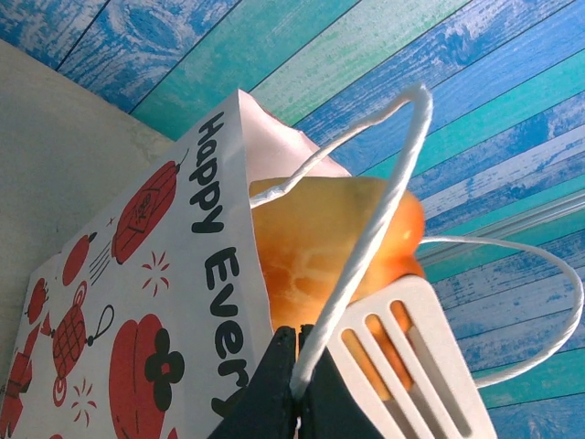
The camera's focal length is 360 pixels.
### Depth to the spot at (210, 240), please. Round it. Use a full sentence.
The spot at (210, 240) is at a depth of 6 in.

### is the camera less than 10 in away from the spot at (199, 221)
Yep

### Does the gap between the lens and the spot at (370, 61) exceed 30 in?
Nope

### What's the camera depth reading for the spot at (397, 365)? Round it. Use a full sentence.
The estimated depth of the spot at (397, 365) from the camera is 6 in.

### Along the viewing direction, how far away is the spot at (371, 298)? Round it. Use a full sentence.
The camera is separated from the spot at (371, 298) by 6 in.

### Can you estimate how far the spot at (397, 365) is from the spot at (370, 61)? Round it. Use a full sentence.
The straight-line distance between the spot at (370, 61) and the spot at (397, 365) is 18 in.

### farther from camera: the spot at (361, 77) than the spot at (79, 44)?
Yep

